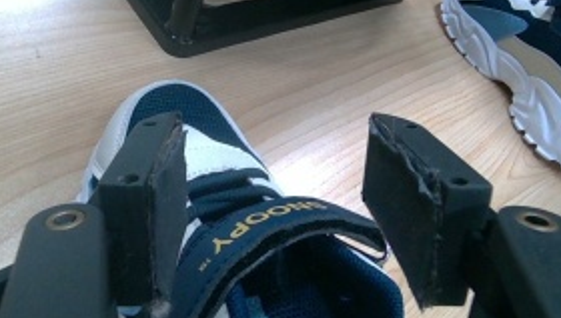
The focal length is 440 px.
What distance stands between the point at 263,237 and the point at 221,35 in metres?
0.202

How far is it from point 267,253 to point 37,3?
0.236m

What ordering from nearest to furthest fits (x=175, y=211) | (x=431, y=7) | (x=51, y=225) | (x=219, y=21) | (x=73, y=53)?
(x=51, y=225)
(x=175, y=211)
(x=73, y=53)
(x=219, y=21)
(x=431, y=7)

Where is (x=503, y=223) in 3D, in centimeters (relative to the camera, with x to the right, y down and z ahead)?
(3.6, 1.0, 7.3)

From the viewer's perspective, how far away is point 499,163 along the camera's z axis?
34.4cm

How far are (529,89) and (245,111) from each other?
0.249 m

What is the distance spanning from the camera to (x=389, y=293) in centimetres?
12.8

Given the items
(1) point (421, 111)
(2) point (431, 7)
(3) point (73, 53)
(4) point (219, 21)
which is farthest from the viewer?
(2) point (431, 7)

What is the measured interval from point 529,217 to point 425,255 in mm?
20

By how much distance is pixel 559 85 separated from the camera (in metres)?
0.355

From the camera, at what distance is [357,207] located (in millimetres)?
265

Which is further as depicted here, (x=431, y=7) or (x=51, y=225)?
(x=431, y=7)

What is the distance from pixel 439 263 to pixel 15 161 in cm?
19.5

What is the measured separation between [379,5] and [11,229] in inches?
13.73

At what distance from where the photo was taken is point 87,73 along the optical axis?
0.796ft

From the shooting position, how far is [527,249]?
0.067 meters

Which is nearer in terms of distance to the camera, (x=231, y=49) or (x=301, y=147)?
(x=301, y=147)

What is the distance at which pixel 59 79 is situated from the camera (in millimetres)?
233

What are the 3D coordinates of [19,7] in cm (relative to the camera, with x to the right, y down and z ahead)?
(-15.8, -9.2, 25.0)

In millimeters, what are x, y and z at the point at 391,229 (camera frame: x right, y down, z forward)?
(25, 16, 103)

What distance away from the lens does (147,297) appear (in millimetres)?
82

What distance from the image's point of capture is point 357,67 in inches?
13.49

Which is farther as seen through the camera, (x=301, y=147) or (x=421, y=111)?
(x=421, y=111)
